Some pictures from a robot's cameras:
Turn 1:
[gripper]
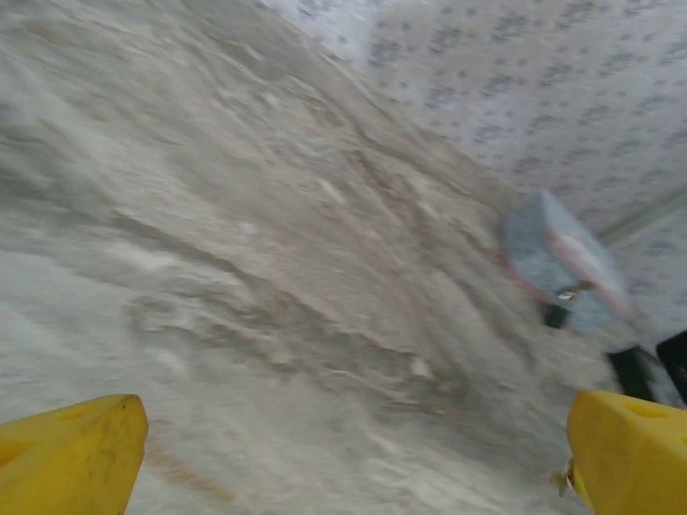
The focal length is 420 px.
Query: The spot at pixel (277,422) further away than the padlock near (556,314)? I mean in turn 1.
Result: no
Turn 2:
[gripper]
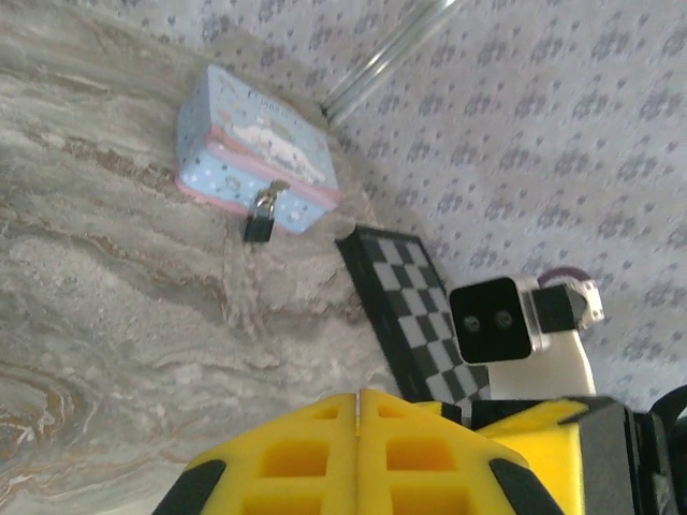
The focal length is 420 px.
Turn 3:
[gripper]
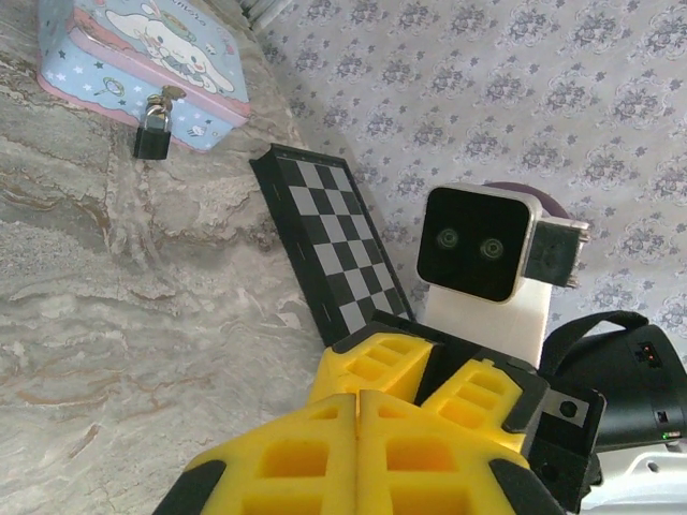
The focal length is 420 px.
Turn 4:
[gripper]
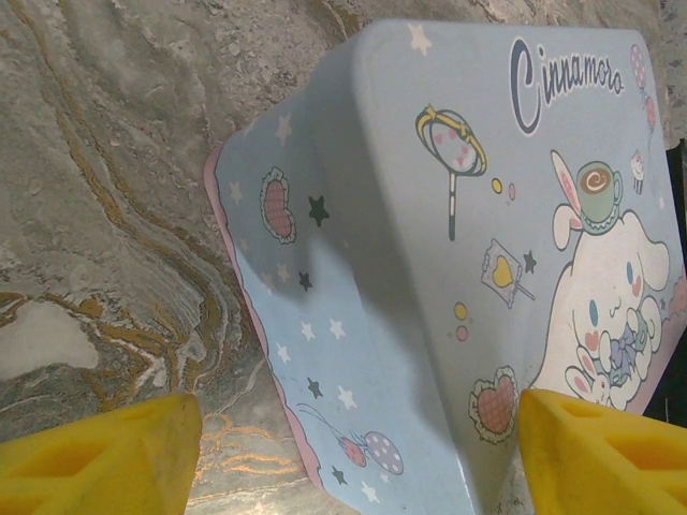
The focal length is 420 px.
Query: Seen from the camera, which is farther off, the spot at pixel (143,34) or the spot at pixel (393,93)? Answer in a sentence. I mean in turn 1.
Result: Of the spot at pixel (143,34) and the spot at pixel (393,93), the one sitting further away is the spot at pixel (393,93).
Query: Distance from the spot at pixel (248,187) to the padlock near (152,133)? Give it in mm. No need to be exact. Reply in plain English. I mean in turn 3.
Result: Straight-line distance, the padlock near (152,133) to the spot at pixel (248,187): 148 millimeters.
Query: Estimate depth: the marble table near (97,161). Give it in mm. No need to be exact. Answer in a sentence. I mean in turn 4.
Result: From the look of it, the marble table near (97,161) is 111 millimeters from the camera.
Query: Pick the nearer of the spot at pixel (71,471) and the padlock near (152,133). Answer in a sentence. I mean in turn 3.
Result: Between the spot at pixel (71,471) and the padlock near (152,133), the lens is nearest to the spot at pixel (71,471).
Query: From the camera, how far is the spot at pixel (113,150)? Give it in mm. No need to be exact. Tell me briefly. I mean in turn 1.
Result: The spot at pixel (113,150) sits 267 millimeters from the camera.
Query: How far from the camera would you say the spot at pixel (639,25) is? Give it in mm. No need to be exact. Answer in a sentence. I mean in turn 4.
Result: Seen from the camera, the spot at pixel (639,25) lies at a depth of 434 millimeters.
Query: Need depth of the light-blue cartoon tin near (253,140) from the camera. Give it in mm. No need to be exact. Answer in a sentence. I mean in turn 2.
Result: From the look of it, the light-blue cartoon tin near (253,140) is 437 millimeters from the camera.
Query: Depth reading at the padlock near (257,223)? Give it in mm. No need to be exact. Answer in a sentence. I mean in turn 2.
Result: From the look of it, the padlock near (257,223) is 460 millimeters from the camera.
